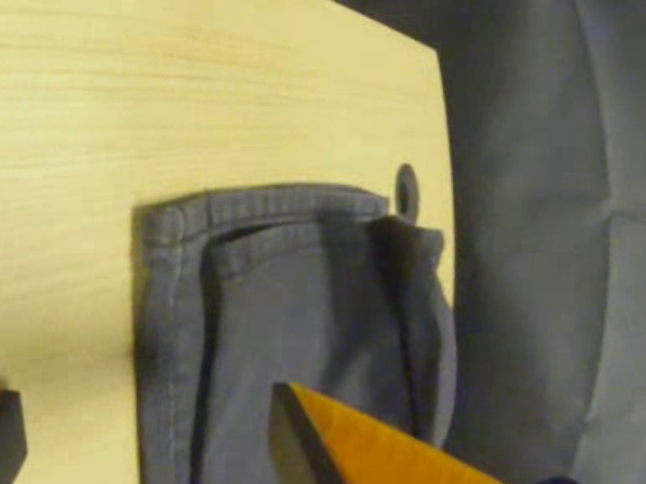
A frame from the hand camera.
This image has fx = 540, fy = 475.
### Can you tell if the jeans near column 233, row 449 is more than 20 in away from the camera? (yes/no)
No

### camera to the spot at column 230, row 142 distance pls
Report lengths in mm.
Approximately 251 mm

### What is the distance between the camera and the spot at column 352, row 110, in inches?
Approximately 14.9 in

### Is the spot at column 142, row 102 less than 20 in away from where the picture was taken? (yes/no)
Yes

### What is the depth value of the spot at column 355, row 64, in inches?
Approximately 15.2 in

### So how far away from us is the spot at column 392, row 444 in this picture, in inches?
Approximately 4.8 in

